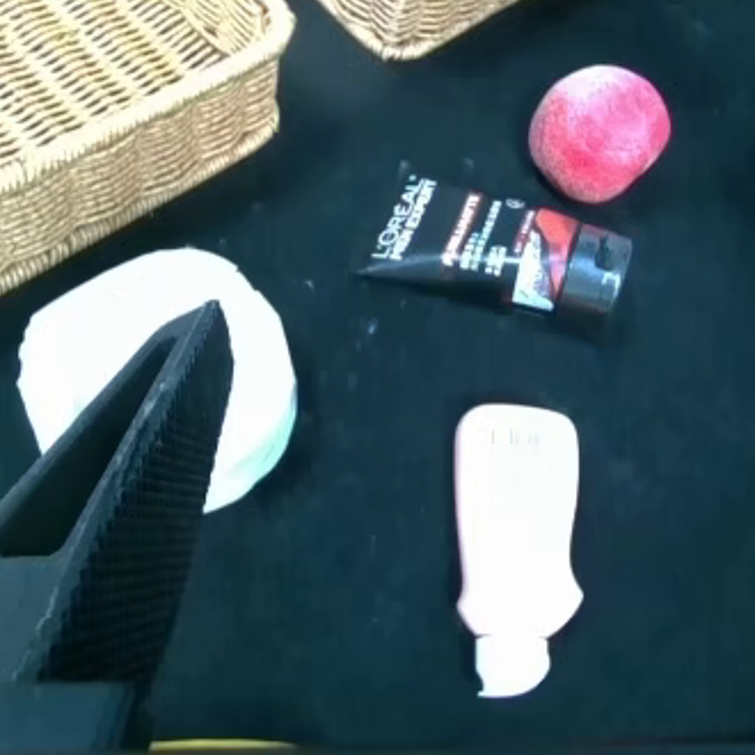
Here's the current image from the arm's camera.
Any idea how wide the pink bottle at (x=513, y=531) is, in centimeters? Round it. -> about 5 centimeters
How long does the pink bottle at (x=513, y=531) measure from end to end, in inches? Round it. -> about 4 inches
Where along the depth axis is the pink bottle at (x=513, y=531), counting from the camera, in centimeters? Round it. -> about 30 centimeters
